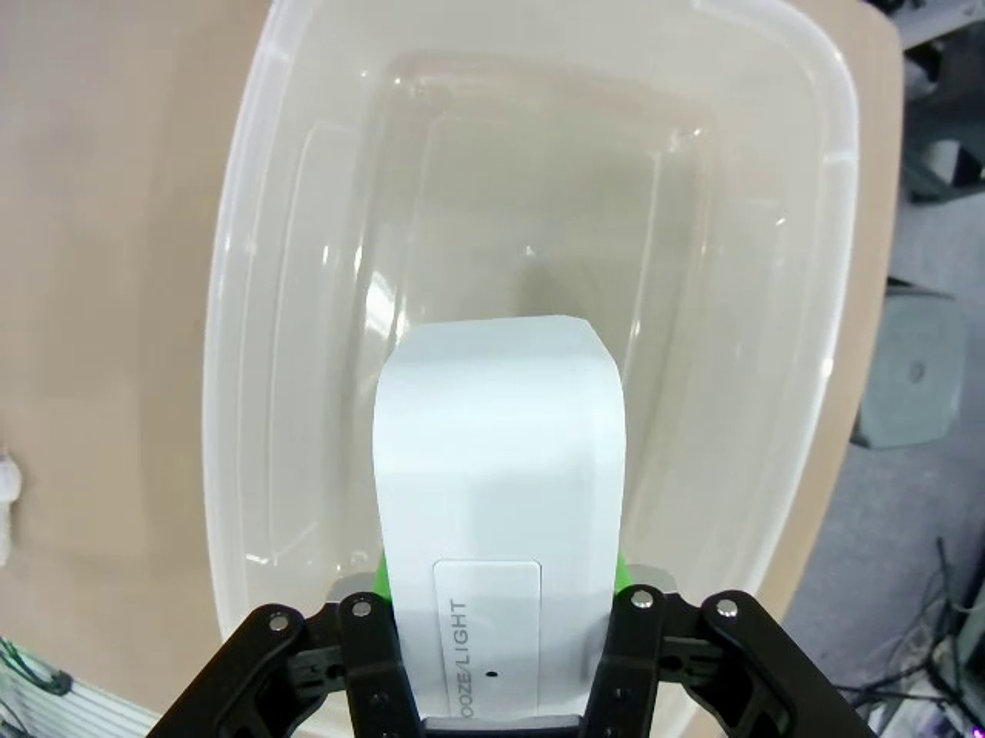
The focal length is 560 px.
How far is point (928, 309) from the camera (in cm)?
74.3
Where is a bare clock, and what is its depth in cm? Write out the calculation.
Pixel: (500, 446)
Endpoints: (380, 524), (619, 520)
Size in pixels = √((619 - 380)² + (524 - 520)²) = 239 px
True size ≈ 4.2 cm
Depth = focal length × true size / size in pixels = 560 × 4.2 / 239 = 9.8 cm
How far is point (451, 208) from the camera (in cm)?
26.5
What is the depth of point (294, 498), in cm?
28.9
